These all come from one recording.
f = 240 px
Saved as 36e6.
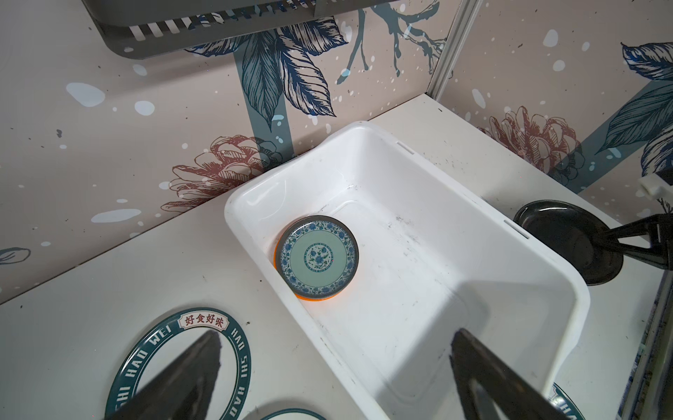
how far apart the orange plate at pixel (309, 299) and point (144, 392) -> Approximately 13.5 inches.
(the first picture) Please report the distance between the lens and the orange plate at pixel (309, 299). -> Approximately 15.5 inches.
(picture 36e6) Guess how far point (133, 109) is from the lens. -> Approximately 13.7 inches.
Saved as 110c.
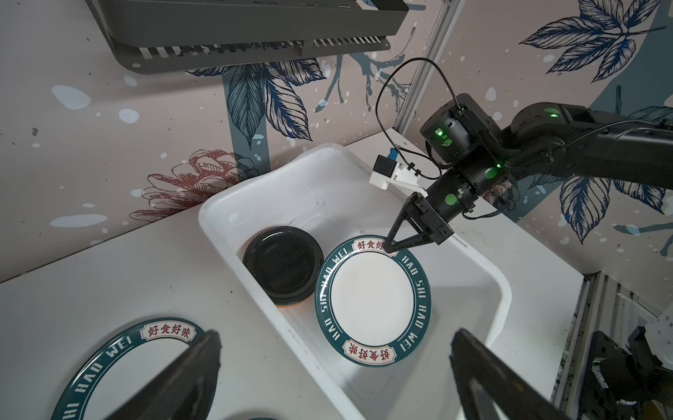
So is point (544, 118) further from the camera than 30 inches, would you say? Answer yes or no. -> No.
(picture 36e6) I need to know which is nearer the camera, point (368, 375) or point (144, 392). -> Point (144, 392).
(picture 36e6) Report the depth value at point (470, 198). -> Approximately 14.7 inches.
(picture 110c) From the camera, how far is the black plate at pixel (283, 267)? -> Approximately 17.8 inches.
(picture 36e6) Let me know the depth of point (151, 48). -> Approximately 7.9 inches.
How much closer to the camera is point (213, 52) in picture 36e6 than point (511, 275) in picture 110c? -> 8.4 inches.
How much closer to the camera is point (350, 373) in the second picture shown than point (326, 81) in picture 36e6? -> 6.4 inches.
